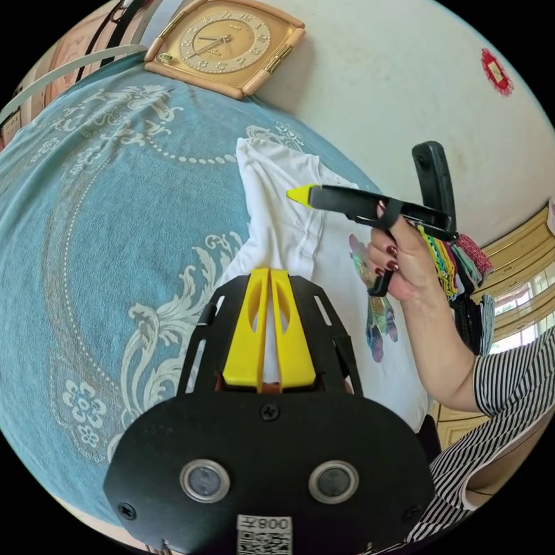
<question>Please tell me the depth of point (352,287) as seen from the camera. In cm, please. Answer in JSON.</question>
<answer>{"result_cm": 43.2}</answer>
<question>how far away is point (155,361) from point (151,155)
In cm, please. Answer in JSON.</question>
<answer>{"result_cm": 31.8}</answer>
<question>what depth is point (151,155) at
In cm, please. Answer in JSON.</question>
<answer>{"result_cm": 21.7}</answer>
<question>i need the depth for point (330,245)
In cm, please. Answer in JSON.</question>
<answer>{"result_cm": 42.0}</answer>
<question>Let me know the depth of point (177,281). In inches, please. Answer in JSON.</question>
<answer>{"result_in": 7.8}</answer>
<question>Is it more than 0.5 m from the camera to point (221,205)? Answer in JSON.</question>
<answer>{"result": false}</answer>
